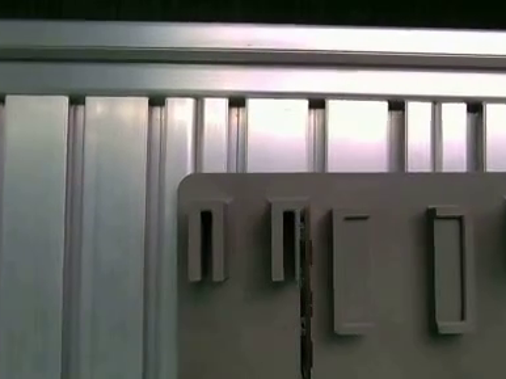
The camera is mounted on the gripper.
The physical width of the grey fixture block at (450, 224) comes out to 0.018 meters.
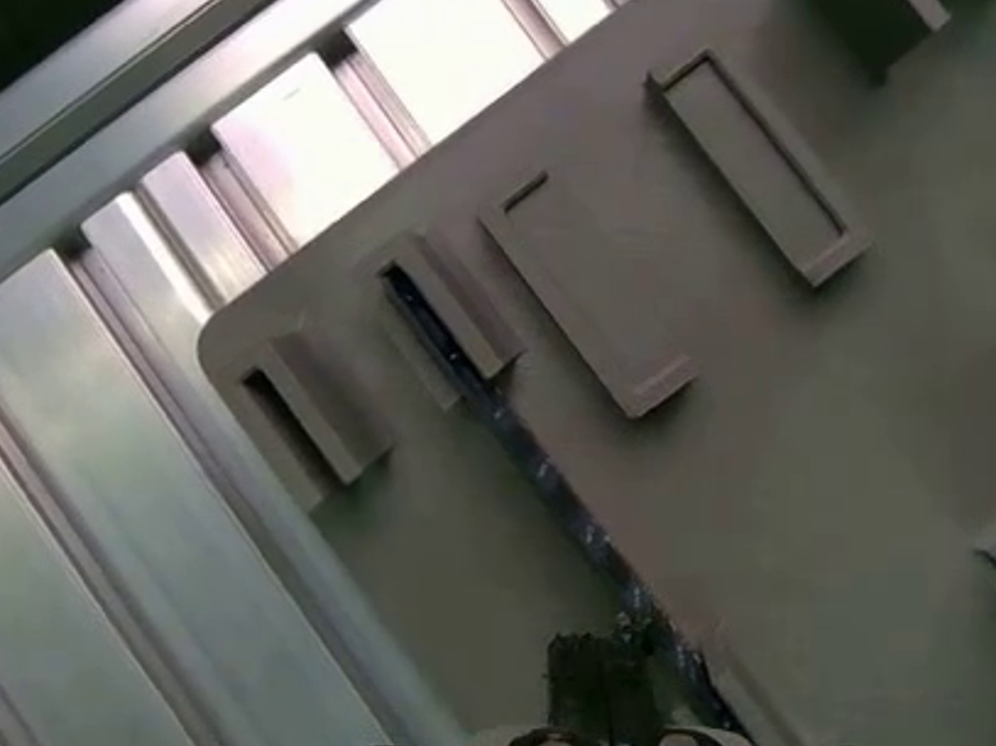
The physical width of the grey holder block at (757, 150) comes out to 0.017 meters.
